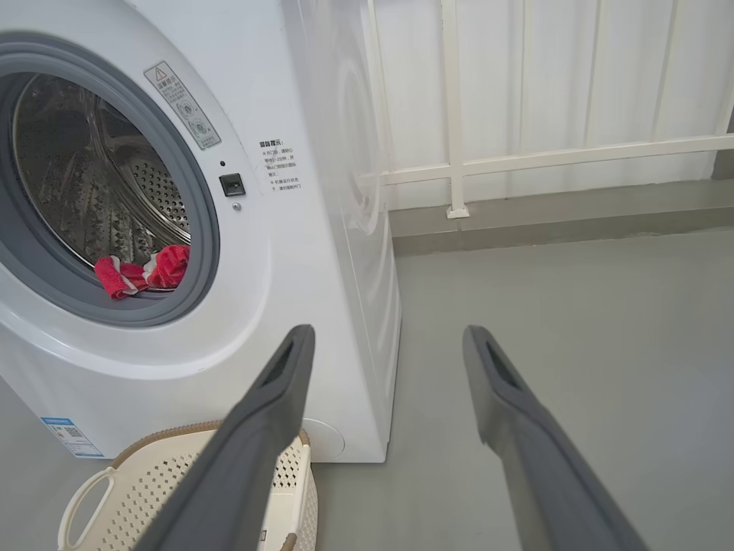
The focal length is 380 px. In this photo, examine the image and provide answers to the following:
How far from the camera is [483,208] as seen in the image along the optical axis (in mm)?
1337

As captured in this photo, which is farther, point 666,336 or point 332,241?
point 666,336

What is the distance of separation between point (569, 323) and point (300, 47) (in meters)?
0.763

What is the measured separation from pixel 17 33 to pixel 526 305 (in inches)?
37.46

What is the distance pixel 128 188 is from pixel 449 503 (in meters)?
0.855

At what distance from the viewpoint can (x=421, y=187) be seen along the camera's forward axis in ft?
4.498

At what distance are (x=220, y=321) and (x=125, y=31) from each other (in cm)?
30.8

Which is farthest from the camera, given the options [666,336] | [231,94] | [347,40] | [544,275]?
[544,275]

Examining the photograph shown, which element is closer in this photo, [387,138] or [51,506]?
[51,506]

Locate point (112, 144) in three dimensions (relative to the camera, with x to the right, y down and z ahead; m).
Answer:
(-0.510, -0.262, 0.778)

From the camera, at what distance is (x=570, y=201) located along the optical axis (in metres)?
1.258

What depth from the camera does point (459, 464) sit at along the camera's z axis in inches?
22.33

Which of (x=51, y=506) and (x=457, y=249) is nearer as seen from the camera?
(x=51, y=506)

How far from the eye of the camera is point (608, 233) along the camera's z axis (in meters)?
1.136

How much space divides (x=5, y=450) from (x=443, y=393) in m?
0.935

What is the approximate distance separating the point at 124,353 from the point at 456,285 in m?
0.793

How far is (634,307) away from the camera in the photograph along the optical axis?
0.826 metres

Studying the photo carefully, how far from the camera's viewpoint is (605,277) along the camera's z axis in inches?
37.58

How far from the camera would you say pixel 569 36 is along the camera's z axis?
1.092 m

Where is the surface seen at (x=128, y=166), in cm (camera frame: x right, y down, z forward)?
(-49.2, -22.3, 79.7)

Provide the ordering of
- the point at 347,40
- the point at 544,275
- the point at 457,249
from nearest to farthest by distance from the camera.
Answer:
1. the point at 347,40
2. the point at 544,275
3. the point at 457,249

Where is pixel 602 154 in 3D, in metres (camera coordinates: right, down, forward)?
(0.750, -0.387, 1.202)

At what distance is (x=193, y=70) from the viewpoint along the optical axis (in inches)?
13.50
